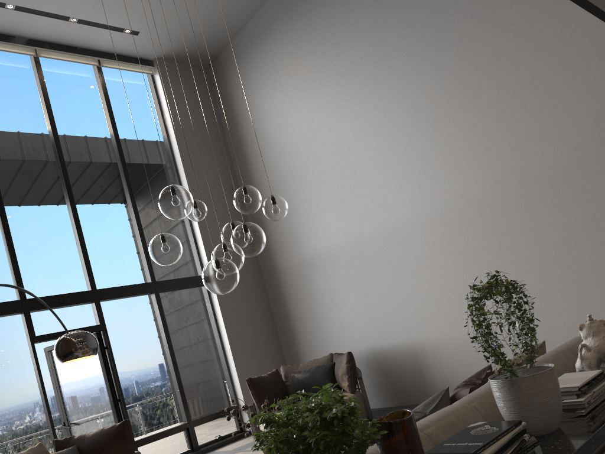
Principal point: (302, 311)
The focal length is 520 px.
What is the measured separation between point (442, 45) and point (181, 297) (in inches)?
188

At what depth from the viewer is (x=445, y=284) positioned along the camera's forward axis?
601 cm

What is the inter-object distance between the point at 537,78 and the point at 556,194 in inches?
44.1

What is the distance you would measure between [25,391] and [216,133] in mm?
4888

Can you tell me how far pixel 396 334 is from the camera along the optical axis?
262 inches

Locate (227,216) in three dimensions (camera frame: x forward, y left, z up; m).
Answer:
(8.25, 1.20, 1.52)

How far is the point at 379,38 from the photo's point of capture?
6124mm

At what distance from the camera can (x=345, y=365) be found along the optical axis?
249 inches

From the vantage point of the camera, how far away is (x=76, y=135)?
283 inches

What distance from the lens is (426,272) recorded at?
617 centimetres

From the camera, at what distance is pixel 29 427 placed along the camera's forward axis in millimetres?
6078

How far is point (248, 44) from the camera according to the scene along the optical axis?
7.80 m

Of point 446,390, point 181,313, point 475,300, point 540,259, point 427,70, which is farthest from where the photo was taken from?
point 181,313

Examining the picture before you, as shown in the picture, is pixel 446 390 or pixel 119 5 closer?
pixel 446 390

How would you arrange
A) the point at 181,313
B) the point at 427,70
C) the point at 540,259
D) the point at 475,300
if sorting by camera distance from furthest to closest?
the point at 181,313 → the point at 427,70 → the point at 540,259 → the point at 475,300

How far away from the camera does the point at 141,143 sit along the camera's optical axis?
7.83 m

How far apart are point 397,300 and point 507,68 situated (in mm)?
2799

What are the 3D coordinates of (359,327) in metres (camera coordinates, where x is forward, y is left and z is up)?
(7.10, -0.78, -0.22)

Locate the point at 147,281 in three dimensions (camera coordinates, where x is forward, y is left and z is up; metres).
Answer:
(7.43, 2.23, 0.43)

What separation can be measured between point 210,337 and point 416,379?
3188 mm

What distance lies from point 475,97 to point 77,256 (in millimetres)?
5235
